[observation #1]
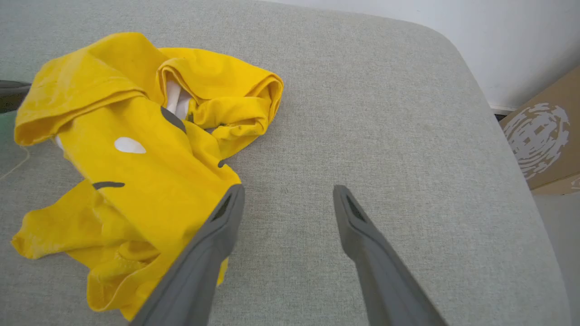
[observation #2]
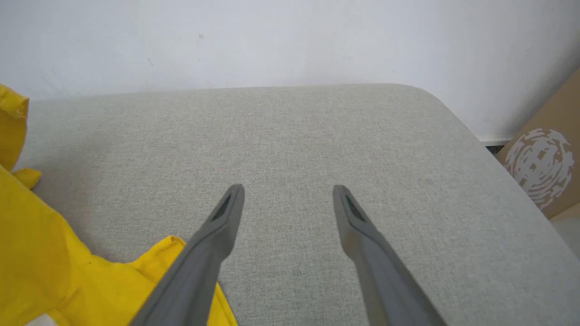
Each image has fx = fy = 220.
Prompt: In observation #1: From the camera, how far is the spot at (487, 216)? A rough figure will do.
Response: Maybe 21 cm.

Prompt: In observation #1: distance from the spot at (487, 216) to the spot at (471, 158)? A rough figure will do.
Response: Estimated: 6 cm.

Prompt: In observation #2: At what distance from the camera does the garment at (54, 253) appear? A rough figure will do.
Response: The garment at (54, 253) sits about 17 cm away.

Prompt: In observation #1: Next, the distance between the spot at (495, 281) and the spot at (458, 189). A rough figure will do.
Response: Around 8 cm, point to point.

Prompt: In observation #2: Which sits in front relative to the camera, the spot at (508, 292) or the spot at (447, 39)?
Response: The closer one is the spot at (508, 292).

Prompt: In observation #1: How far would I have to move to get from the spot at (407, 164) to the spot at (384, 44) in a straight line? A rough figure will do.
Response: My estimate is 19 cm.

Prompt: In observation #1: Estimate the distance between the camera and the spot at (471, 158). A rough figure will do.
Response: It's about 24 cm away.

